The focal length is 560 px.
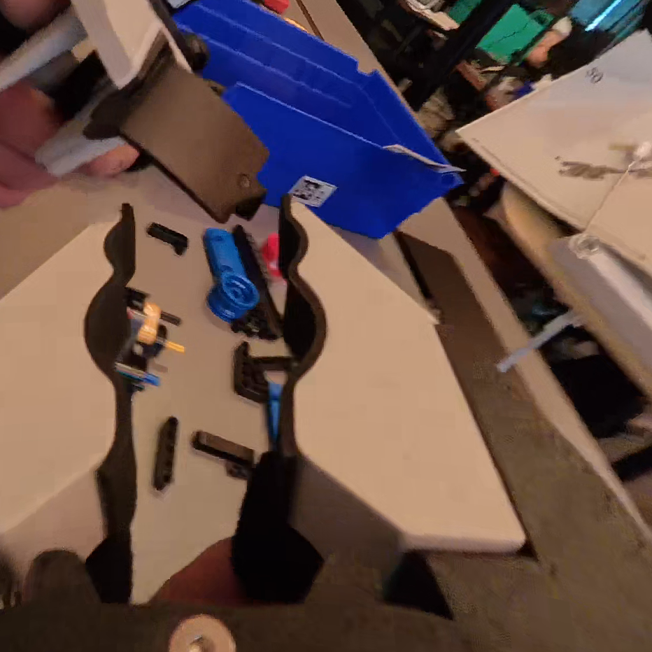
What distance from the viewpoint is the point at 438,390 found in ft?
0.29

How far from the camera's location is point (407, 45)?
101.78 inches

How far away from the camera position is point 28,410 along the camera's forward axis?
7.2 centimetres

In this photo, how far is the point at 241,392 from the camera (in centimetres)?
35.5

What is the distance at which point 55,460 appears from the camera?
2.63 inches

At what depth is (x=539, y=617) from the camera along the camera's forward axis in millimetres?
65

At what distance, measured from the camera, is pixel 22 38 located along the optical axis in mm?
160
